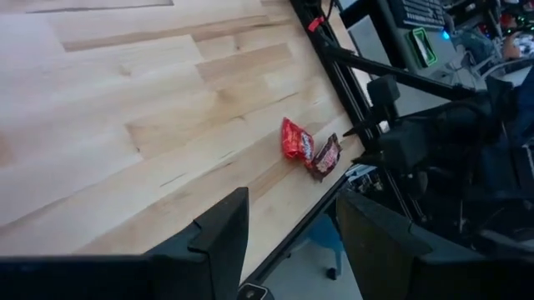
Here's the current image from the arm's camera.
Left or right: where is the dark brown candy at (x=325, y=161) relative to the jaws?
Right

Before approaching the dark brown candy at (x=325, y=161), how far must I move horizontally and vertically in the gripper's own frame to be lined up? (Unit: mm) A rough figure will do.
Right by 86mm, down by 118mm

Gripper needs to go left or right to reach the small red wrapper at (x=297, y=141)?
Right

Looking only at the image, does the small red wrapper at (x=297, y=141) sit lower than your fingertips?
No

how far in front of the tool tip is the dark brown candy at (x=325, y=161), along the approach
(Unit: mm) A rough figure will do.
Approximately 336mm

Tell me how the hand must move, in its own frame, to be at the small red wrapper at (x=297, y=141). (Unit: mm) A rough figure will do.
Right by 35mm, down by 78mm, forward by 326mm

